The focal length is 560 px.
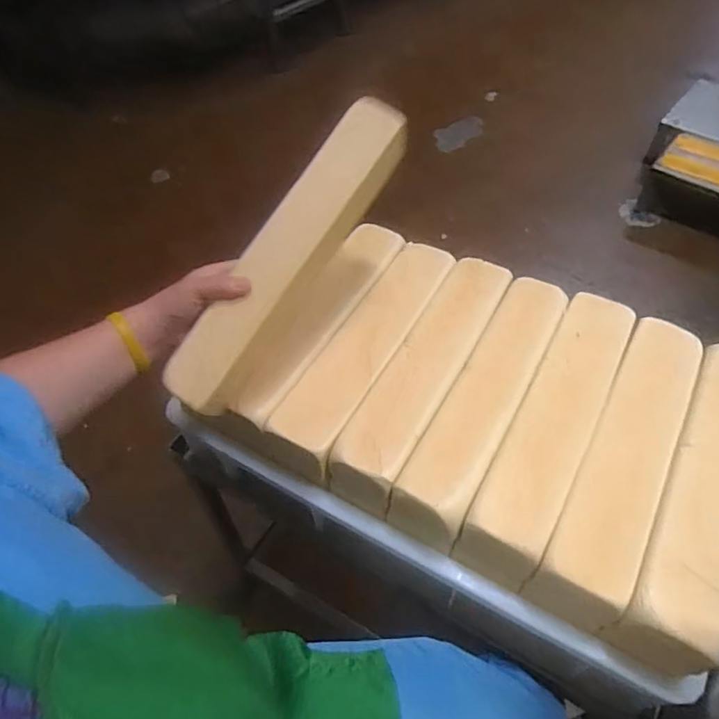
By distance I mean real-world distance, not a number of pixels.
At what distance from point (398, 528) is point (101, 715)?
399 mm

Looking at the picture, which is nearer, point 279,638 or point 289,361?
point 279,638

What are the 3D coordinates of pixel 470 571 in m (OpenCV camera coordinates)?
(0.114, 0.218, 0.571)

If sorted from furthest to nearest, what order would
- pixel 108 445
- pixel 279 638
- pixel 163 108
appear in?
pixel 163 108
pixel 108 445
pixel 279 638

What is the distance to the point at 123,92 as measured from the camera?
5.472 feet

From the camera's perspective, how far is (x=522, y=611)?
1.814ft

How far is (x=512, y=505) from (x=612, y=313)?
278 millimetres

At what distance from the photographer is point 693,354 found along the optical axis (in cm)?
62.9

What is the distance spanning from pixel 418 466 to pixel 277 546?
0.617 meters

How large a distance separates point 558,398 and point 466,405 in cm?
10.2

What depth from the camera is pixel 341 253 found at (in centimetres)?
71.5

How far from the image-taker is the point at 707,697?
1.623ft

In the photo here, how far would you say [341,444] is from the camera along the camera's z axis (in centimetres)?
57.8

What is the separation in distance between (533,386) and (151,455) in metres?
0.934

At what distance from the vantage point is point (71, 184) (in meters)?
1.847

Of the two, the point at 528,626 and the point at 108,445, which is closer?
the point at 528,626

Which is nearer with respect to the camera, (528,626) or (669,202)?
(528,626)

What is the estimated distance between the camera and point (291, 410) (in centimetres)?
59.6

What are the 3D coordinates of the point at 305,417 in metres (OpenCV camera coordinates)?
(-0.058, 0.062, 0.595)

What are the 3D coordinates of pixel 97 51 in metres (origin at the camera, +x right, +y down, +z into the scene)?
(-0.720, -0.844, 1.527)

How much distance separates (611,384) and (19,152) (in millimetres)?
1901

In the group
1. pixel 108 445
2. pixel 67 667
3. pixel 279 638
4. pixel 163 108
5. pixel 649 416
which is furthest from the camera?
pixel 163 108

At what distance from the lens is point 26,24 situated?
4.764 feet
